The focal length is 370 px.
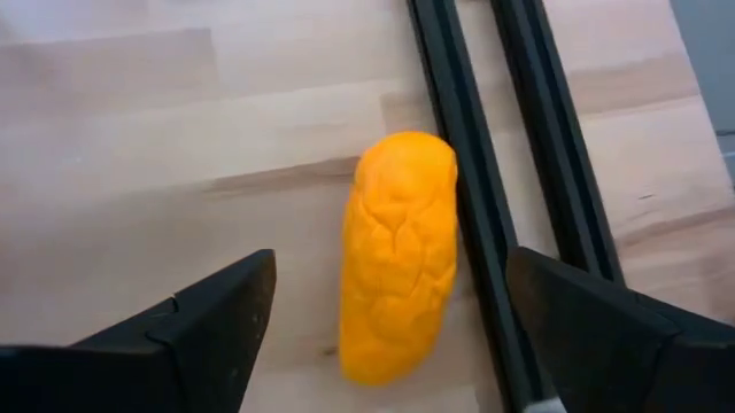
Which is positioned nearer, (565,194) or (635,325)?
(635,325)

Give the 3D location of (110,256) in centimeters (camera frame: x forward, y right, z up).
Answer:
(18.8, -12.9, -2.6)

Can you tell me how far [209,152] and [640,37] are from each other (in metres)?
0.278

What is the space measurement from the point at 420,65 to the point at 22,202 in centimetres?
22.7

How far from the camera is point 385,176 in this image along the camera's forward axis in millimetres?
170

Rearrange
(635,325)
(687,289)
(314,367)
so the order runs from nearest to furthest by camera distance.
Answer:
(635,325)
(314,367)
(687,289)

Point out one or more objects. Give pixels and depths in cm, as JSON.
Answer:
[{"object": "orange oval fruit", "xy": [397, 255], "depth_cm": 16.1}, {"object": "black frame rail", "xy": [466, 196], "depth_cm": 20.1}]

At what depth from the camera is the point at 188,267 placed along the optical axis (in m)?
0.191

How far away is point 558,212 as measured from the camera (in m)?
0.211

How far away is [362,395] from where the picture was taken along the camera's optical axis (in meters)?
0.190

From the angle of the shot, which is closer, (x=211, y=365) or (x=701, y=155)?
(x=211, y=365)

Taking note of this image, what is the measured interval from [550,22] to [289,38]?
0.526 feet

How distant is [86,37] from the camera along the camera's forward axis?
0.207 meters

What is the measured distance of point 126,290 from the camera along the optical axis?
186mm

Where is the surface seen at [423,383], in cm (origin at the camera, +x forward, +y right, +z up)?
(19.4, 3.0, -9.3)

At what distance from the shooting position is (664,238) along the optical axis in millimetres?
218

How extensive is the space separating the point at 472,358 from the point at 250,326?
150 millimetres

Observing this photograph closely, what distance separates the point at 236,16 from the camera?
218 millimetres
